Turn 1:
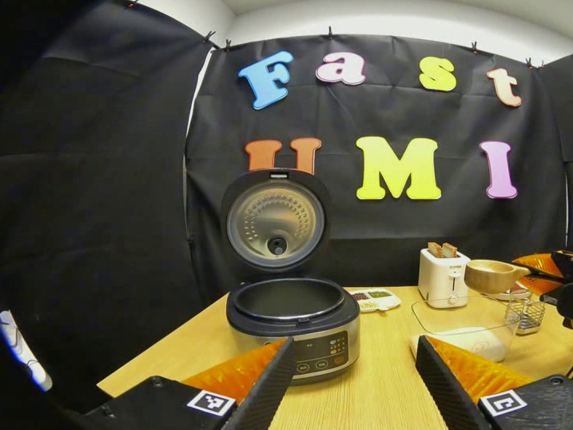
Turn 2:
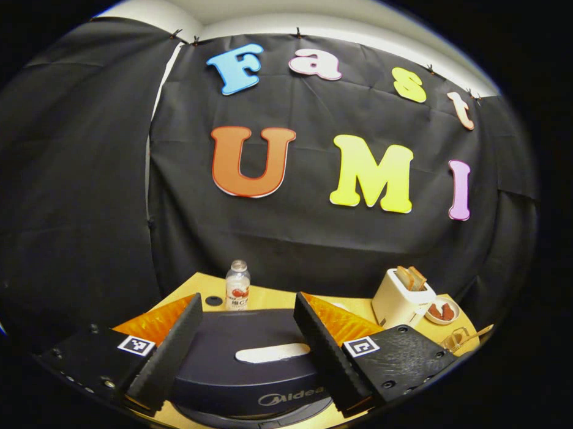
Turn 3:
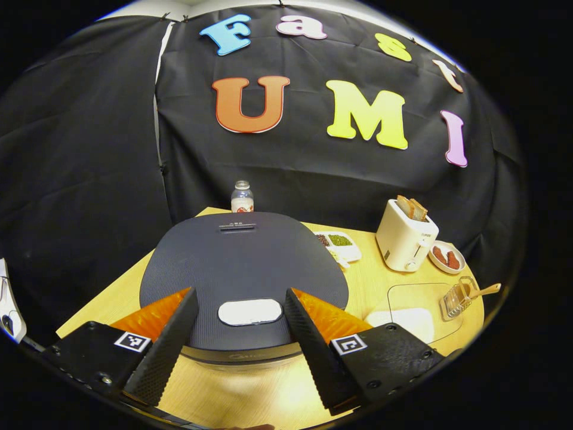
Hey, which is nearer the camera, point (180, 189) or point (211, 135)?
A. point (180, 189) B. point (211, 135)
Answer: B.
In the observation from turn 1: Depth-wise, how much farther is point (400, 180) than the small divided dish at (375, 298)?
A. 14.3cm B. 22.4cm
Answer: B.
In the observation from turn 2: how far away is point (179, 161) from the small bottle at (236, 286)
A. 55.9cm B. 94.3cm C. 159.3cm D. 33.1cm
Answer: A.
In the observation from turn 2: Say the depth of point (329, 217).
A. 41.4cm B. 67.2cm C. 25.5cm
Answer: B.
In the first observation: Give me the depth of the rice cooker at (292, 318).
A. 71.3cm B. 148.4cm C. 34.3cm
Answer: C.
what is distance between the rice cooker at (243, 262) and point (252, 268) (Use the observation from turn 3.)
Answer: 1.4cm.
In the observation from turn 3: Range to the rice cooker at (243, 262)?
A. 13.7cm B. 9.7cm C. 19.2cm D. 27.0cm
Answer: C.
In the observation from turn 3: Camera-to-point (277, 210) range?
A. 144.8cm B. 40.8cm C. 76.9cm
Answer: C.
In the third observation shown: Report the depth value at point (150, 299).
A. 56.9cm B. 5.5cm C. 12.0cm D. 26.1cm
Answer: C.
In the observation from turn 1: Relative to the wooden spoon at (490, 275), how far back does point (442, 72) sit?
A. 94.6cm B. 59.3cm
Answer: B.
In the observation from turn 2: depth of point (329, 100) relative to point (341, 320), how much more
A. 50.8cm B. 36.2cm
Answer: A.
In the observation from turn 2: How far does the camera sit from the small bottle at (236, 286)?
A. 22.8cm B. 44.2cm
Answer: B.
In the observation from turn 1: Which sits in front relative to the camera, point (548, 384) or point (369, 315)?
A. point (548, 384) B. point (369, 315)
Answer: A.
